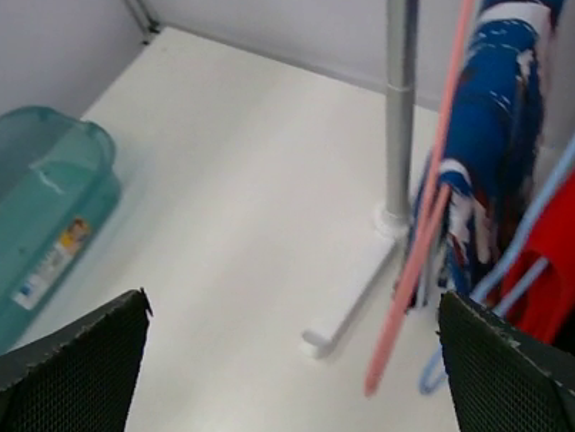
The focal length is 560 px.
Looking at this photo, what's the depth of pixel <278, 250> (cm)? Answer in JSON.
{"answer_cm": 67.7}

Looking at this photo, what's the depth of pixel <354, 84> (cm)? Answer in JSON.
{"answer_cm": 78.8}

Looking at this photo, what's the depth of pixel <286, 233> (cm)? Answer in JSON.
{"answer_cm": 68.7}

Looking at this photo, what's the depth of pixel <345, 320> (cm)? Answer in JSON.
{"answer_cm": 59.3}

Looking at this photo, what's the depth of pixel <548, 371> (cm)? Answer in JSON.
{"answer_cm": 9.1}

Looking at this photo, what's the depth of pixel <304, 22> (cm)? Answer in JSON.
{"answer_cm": 77.2}

